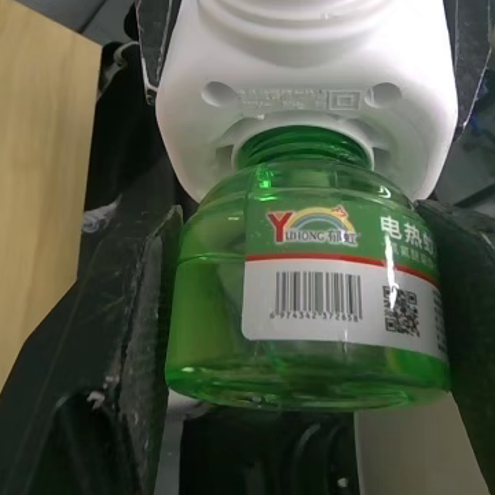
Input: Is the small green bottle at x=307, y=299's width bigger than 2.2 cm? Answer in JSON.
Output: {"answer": true}
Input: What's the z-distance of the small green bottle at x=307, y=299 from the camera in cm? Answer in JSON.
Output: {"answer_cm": 6.8}
